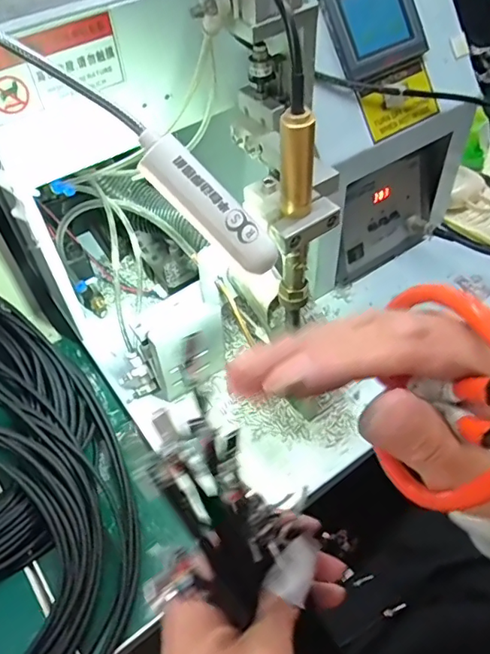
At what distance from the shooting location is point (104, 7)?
0.336 m

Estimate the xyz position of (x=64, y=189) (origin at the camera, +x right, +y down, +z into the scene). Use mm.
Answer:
(-144, -110, 418)

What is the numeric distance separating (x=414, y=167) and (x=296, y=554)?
41.5cm

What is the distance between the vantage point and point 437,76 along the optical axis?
1.502ft

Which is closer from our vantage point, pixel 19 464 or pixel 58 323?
pixel 19 464

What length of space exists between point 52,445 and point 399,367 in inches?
13.12

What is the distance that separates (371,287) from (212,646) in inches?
15.46

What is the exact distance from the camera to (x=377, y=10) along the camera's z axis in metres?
0.429

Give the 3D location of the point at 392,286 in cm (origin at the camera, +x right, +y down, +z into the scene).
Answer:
(14.9, -4.0, 52.9)

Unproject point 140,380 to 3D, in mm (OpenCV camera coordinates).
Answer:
(-89, 46, 449)

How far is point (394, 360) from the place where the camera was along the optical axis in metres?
0.143

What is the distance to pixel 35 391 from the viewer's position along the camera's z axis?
0.443m

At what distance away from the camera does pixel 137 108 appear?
1.282 ft

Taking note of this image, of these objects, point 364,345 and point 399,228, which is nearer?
point 364,345

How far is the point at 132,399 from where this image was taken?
45.8 centimetres

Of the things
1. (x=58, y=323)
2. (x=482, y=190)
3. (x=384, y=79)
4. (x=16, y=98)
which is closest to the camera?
(x=16, y=98)

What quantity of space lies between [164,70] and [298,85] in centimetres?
18.9

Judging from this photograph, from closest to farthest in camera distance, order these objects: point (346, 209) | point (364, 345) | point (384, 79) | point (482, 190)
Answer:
point (364, 345) < point (384, 79) < point (346, 209) < point (482, 190)

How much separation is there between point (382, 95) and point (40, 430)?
384 mm

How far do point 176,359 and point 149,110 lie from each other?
0.628ft

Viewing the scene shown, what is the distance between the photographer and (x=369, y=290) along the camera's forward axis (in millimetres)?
530

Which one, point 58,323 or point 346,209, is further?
point 58,323

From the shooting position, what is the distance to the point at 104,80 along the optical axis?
0.362 metres
